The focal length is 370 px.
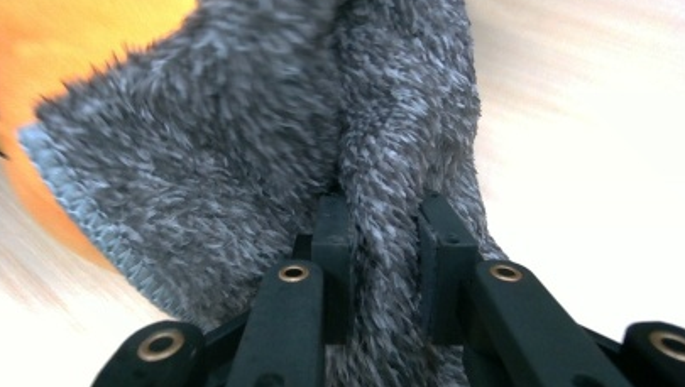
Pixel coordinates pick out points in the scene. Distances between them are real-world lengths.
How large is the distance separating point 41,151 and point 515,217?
0.606 feet

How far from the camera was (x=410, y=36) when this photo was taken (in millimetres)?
97

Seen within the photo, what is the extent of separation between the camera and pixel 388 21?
0.320 ft

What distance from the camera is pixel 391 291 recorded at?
0.08 m

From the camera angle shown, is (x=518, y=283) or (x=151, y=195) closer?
(x=518, y=283)

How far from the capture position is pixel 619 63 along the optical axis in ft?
0.78

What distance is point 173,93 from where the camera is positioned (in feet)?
0.28

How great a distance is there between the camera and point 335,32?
0.10 meters

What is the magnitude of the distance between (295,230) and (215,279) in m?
0.02

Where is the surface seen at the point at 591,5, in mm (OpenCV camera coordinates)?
(186, -141, 270)

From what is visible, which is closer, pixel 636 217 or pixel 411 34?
pixel 411 34

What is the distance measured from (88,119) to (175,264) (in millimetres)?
39

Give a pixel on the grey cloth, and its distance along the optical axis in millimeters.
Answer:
(381, 198), 83 millimeters

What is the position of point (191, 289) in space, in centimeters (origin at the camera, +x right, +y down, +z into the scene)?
(-3.6, 2.3, 8.9)

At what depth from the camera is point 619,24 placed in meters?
0.26

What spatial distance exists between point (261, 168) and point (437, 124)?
46 mm

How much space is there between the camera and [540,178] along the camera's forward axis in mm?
193

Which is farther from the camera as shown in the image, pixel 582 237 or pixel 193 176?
pixel 582 237
